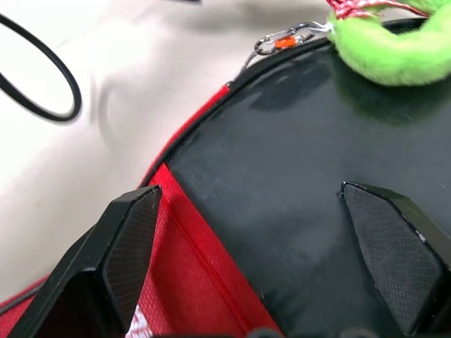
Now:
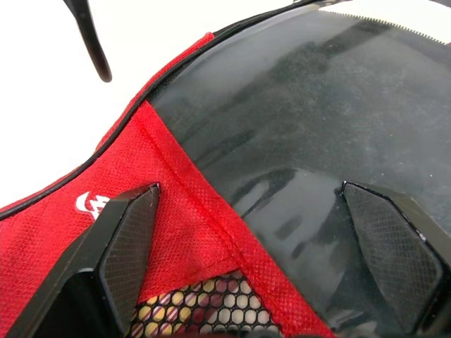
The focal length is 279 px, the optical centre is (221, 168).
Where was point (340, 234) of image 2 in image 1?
moved
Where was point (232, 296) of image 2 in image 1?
out of view
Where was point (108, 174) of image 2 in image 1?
hidden
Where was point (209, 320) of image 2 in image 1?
out of view
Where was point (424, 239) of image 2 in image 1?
on the gripper
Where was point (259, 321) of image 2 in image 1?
out of view
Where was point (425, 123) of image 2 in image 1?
out of view
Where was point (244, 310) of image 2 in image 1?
out of view
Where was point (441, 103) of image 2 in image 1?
out of view
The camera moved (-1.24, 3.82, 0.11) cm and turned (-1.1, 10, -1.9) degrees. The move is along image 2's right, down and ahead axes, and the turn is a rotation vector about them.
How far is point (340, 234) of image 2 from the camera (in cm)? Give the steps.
Same point in image 1: it moved, so can't triangulate
Depth by eye ≈ 9.7 cm
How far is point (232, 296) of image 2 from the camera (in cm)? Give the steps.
Same point in image 1: out of view, so can't triangulate
Depth by eye ≈ 8.7 cm
